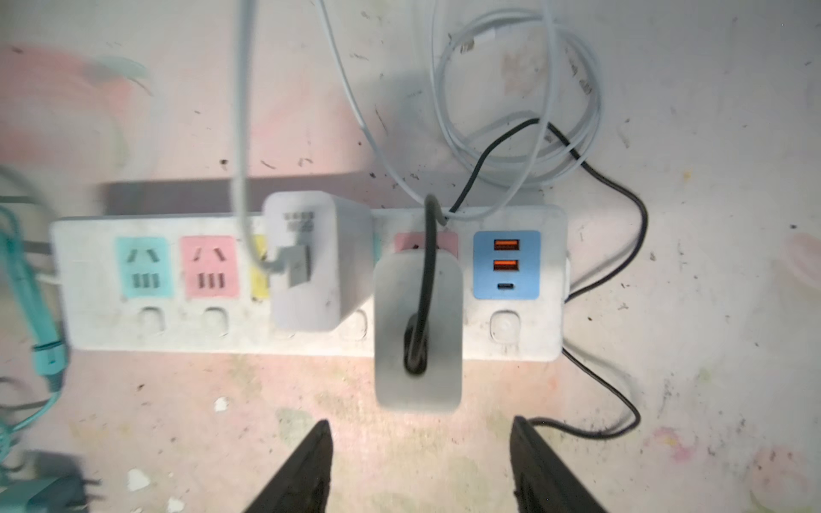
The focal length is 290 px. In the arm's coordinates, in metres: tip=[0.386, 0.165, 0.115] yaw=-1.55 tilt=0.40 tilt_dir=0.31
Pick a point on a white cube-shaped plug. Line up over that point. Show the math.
White cube-shaped plug: pixel (317, 225)
Where the gripper would land: (420, 411)
Error right in the picture: about -0.039 m
Error up in the picture: about 0.064 m
Picture right, in the arm's axes = (cos(yaw), sin(yaw)) = (cos(-1.55), sin(-1.55)) = (0.021, -1.000)
Picture up, in the arm's axes = (-sin(yaw), cos(yaw)) = (1.000, 0.021)
Move = error right * picture right + error up * picture up = -0.039 * (0.021, -1.000) + 0.064 * (1.000, 0.021) = (0.063, 0.040) m
Target = tip + move = (0.386, 0.165) + (0.063, 0.040) = (0.449, 0.205) m
Distance to move = sqrt(0.063^2 + 0.040^2) = 0.075 m
Lined up to begin with (within 0.02 m)? 0.075 >= 0.02, so no
